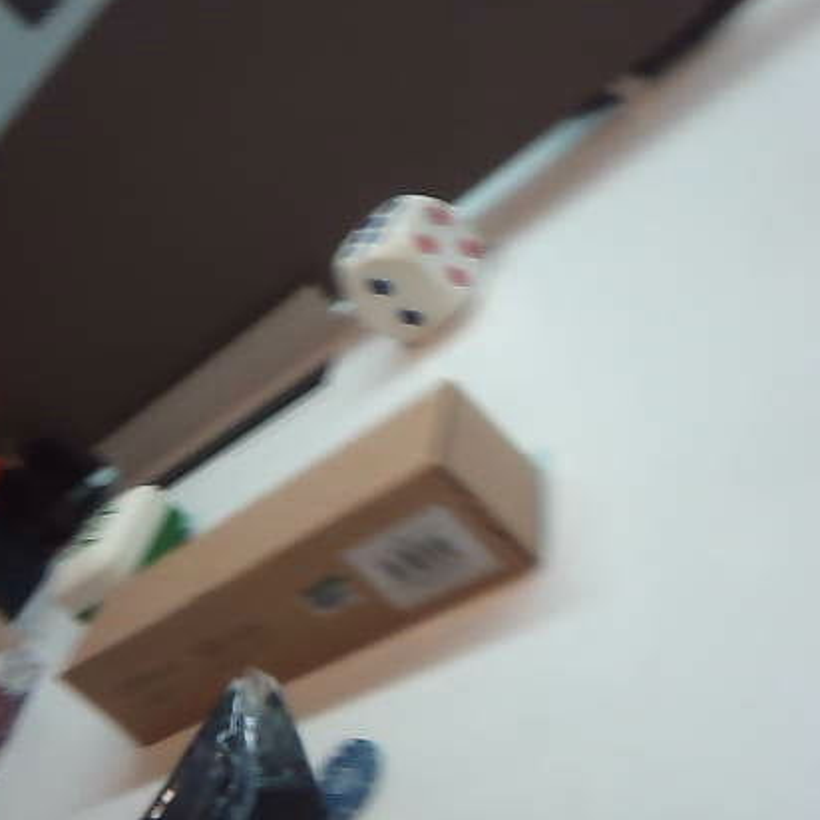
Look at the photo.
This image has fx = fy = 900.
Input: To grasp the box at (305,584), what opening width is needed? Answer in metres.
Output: It's about 0.090 metres across.
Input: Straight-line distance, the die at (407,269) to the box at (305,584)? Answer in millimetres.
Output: They're about 270 millimetres apart.
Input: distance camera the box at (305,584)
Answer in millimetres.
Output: Around 428 millimetres.
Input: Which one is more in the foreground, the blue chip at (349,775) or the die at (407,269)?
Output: The blue chip, I think.
